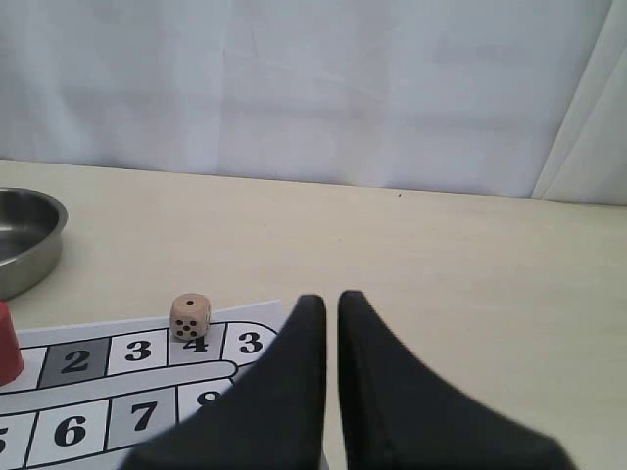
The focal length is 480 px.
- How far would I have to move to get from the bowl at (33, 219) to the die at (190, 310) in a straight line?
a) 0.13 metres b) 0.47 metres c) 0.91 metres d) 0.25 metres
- d
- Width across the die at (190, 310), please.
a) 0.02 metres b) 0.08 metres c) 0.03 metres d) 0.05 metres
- c
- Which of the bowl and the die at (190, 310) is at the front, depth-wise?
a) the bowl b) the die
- b
